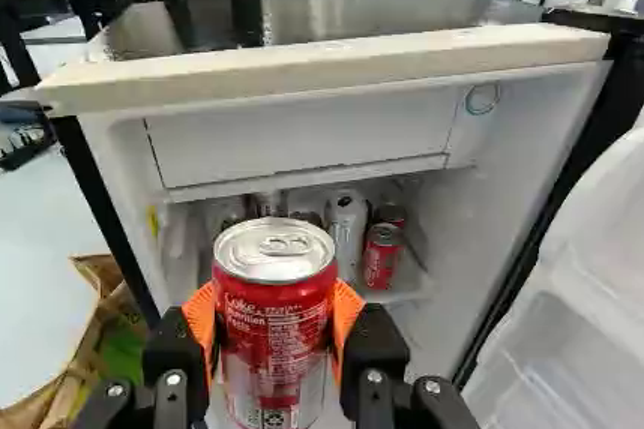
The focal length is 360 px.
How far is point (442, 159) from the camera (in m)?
0.44
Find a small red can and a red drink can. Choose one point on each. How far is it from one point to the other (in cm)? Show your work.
Small red can: pixel (385, 239), depth ≈ 54.8 cm
Red drink can: pixel (275, 263), depth ≈ 14.9 cm
Gap in the image plane ≈ 16.6 cm
Depth gap = 54.8 − 14.9 = 39.9 cm
Straight-line distance = √(gap in the image plane² + depth gap²) = √(16.6² + 39.9²) = 43.2 cm
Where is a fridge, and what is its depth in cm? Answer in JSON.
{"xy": [557, 161], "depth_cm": 34.3}
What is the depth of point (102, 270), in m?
0.78
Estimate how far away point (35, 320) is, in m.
1.10
